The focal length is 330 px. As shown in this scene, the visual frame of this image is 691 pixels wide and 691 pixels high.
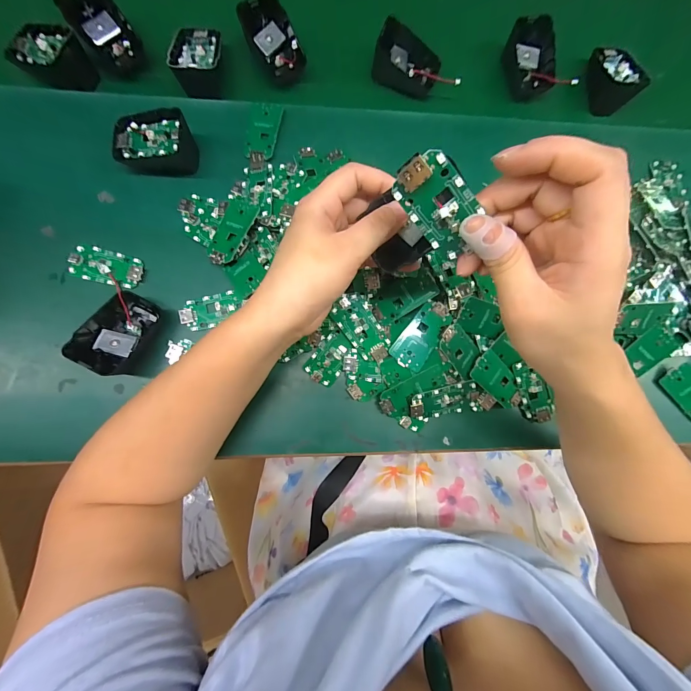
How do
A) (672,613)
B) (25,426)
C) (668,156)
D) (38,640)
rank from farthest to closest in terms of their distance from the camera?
(668,156), (25,426), (672,613), (38,640)

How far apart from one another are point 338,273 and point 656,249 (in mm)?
342

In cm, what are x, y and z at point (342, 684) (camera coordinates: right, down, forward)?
(-0.1, 15.2, 14.6)

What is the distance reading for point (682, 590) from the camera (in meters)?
0.208

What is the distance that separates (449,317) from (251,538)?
0.400 metres

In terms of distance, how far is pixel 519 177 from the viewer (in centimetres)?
15.6

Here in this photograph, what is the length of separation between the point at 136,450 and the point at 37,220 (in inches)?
10.19

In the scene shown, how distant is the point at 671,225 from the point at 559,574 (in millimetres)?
345

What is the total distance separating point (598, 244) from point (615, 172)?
2.7 centimetres

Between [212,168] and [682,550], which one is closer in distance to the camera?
[682,550]

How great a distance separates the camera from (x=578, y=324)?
6.19 inches

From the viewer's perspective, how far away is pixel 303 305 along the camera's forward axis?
19.0cm

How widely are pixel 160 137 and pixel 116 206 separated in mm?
78

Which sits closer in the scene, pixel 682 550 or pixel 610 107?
pixel 682 550

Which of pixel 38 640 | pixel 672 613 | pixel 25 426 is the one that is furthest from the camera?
pixel 25 426

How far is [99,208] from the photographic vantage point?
1.007ft

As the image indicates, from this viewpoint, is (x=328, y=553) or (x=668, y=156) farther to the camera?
(x=668, y=156)

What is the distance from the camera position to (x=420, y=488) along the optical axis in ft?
1.083

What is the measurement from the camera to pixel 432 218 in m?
0.175

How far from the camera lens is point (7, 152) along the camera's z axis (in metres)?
0.320

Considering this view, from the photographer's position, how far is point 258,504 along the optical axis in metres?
0.470

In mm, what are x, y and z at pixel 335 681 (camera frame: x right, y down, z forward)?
(-5, 151, 147)

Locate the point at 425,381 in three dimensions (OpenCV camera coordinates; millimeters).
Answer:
(71, 32, 292)
